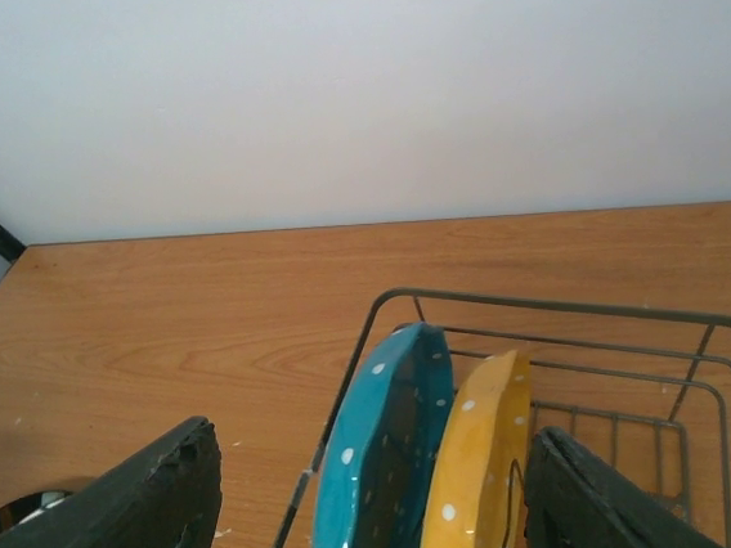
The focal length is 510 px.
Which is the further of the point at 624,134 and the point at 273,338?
the point at 273,338

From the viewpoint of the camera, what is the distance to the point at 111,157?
64.2 centimetres

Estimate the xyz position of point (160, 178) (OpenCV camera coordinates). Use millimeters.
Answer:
(-267, -125, 653)

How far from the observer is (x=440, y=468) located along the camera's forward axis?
0.745ft

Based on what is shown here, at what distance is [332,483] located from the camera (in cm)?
24.1

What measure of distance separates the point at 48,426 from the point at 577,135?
2.118ft

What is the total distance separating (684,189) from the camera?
1.653 ft

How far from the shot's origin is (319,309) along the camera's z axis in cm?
56.0

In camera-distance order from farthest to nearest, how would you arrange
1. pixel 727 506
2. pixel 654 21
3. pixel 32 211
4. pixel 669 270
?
pixel 32 211 > pixel 669 270 > pixel 654 21 > pixel 727 506

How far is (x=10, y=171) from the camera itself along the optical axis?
70.8 centimetres

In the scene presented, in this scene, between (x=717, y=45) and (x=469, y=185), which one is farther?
(x=469, y=185)

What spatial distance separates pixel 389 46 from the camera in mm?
453

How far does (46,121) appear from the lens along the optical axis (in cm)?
61.5

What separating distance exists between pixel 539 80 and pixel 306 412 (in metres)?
0.37

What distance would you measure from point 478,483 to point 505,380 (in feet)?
0.19

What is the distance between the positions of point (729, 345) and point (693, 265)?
87mm

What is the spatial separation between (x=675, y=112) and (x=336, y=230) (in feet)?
1.25

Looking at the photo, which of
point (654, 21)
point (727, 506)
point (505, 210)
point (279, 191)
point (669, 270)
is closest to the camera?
point (727, 506)

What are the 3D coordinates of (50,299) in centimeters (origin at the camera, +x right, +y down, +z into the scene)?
(-45.2, 3.6, 72.0)

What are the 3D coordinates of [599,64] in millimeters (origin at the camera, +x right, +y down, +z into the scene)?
(200, -179, 425)

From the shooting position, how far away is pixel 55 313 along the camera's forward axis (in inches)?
27.37

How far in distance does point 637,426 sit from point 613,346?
6.8cm

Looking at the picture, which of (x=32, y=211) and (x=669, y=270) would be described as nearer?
(x=669, y=270)
